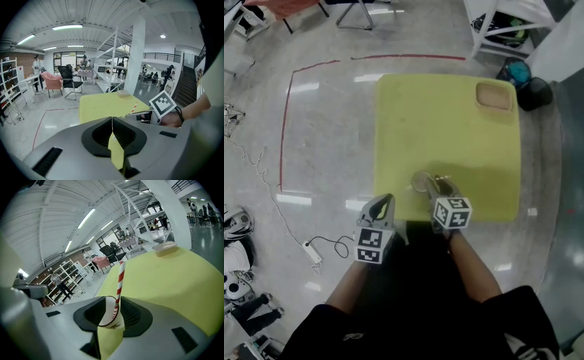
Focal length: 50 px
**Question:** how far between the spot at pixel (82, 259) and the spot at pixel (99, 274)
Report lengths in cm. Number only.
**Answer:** 369

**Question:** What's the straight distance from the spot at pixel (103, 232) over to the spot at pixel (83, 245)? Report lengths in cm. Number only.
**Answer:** 233

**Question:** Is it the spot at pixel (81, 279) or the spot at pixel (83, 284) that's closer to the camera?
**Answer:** spot at pixel (83, 284)

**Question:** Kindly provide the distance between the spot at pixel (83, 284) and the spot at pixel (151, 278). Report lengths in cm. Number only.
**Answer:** 349

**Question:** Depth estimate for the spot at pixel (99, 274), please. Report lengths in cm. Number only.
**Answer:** 276

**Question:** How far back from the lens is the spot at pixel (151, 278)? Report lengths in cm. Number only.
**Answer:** 22

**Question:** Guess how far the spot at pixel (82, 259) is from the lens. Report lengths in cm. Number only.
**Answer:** 517

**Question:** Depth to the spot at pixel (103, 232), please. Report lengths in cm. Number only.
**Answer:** 432

